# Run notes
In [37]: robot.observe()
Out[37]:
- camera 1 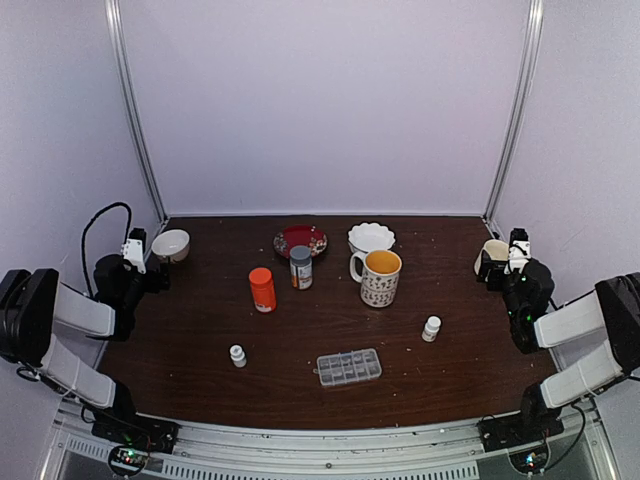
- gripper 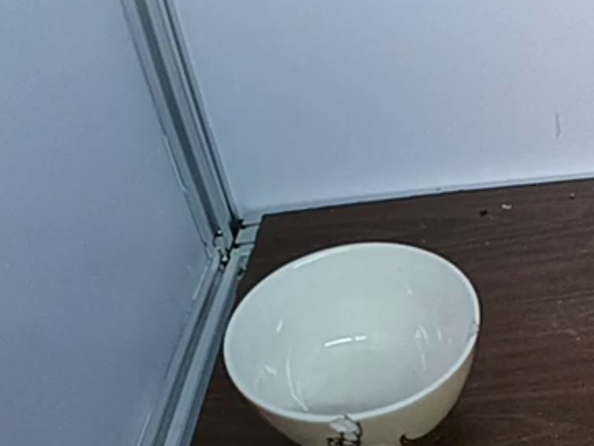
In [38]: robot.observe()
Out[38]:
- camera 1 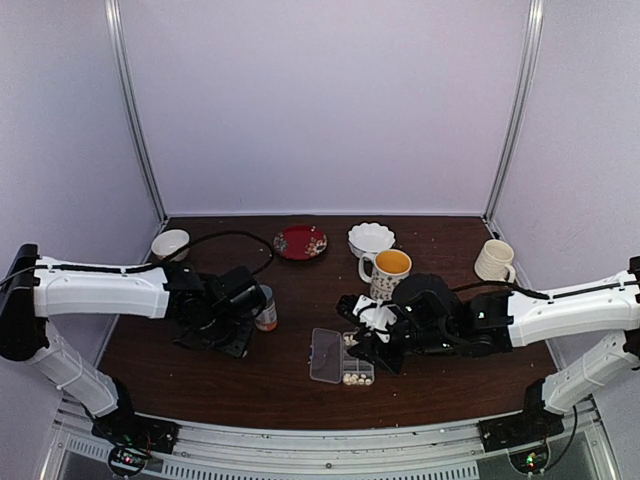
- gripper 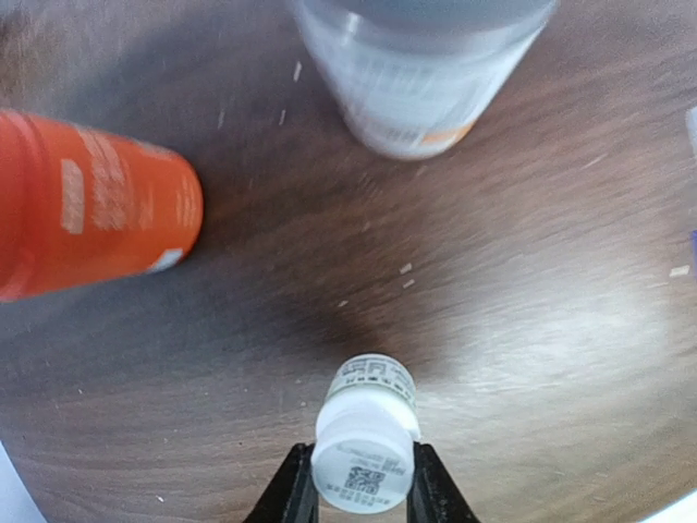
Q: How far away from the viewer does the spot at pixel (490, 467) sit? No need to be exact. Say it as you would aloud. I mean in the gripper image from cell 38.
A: Fifteen centimetres
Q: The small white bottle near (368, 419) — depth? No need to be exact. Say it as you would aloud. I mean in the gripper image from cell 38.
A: Eight centimetres
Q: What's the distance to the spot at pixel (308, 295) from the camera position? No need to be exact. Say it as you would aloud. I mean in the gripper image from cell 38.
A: Fifteen centimetres
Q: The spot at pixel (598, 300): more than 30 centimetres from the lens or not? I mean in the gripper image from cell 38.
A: Nope
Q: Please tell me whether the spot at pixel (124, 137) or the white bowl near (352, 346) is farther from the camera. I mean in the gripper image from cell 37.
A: The spot at pixel (124, 137)
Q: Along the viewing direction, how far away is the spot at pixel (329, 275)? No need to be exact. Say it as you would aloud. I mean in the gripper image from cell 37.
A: Twenty-eight centimetres
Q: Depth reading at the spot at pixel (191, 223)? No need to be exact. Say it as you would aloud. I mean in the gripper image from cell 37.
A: Forty-seven centimetres
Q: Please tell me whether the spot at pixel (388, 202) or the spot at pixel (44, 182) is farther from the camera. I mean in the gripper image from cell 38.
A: The spot at pixel (388, 202)
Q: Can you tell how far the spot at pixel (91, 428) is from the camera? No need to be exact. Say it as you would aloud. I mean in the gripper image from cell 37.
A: Twenty-eight centimetres
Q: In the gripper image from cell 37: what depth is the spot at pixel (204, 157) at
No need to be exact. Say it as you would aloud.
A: Forty-eight centimetres
